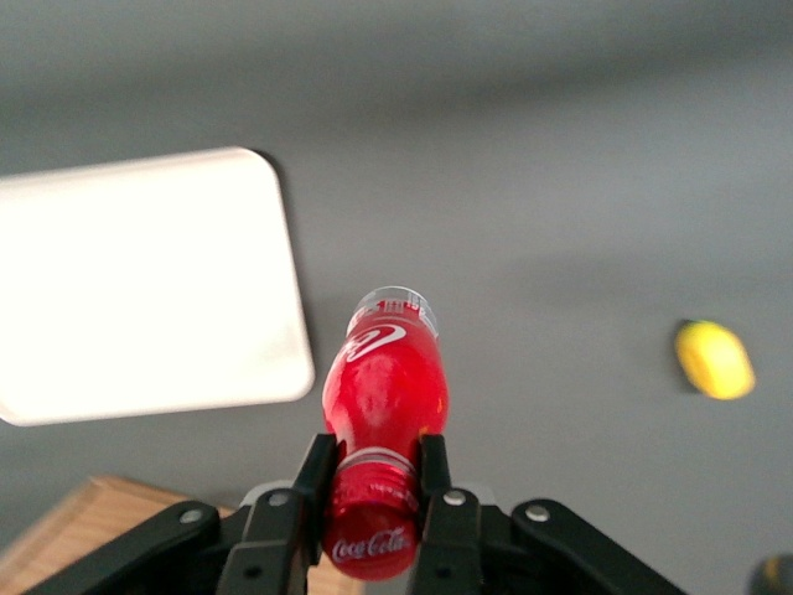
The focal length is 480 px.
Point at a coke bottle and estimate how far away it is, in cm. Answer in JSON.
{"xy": [382, 386], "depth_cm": 14.8}
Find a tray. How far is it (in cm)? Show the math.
Pixel: (136, 285)
Edge pixels: (135, 162), (159, 412)
Apparent span = √((159 − 135)² + (412 − 162)²) = 251 px
True span ≈ 27.1 cm
Depth = focal length × true span ÷ apparent span = 480 × 27.1 ÷ 251 = 51.8 cm
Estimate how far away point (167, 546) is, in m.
0.094
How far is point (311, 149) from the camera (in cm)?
45.9
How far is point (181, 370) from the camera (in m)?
0.519
